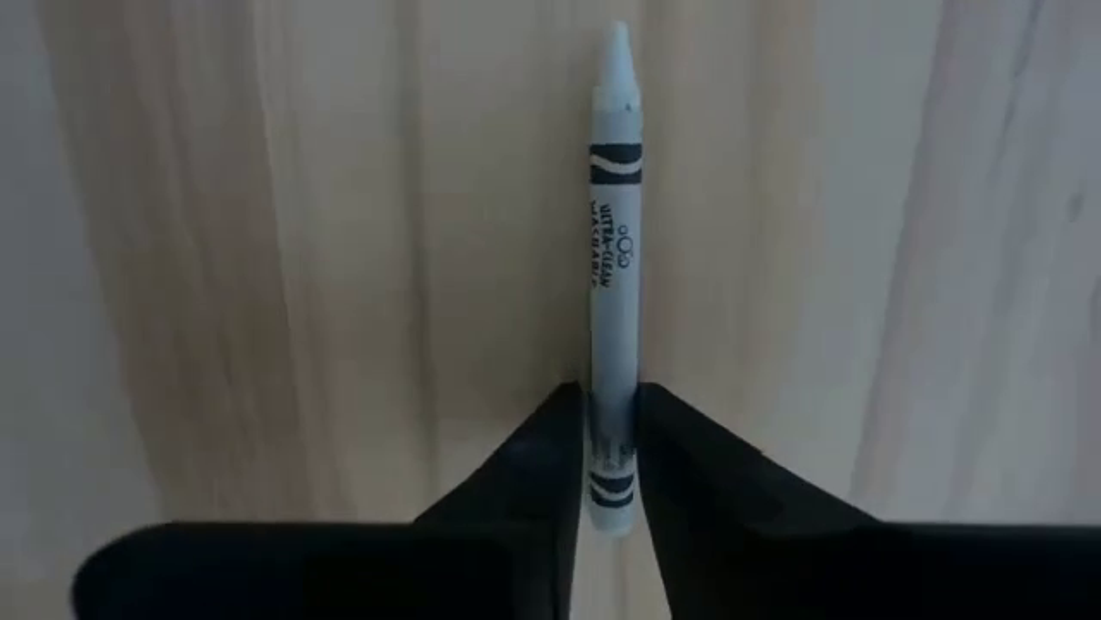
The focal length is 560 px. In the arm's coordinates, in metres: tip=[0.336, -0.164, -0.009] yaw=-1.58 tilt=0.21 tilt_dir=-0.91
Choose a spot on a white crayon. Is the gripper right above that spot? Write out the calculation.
White crayon: at (615, 259)
Going straight down, the gripper lands at: (609, 407)
Error right in the picture ≈ -0.004 m
Error up in the picture ≈ 0.032 m
Picture right, in the arm's axes = (cos(yaw), sin(yaw)) = (cos(-1.58), sin(-1.58)) = (-0.009, -1.000)
Picture up, in the arm's axes = (-sin(yaw), cos(yaw)) = (1.000, -0.009)
Move = error right · picture right + error up · picture up = -0.004 · (-0.009, -1.000) + 0.032 · (1.000, -0.009) = (0.032, 0.004) m
New position = tip + move = (0.336, -0.164) + (0.032, 0.004) = (0.368, -0.160) m
Distance to move = √(0.032² + 0.004²) = 0.032 m
Lined up (within 0.02 m)? 0.032 ≥ 0.02, so no
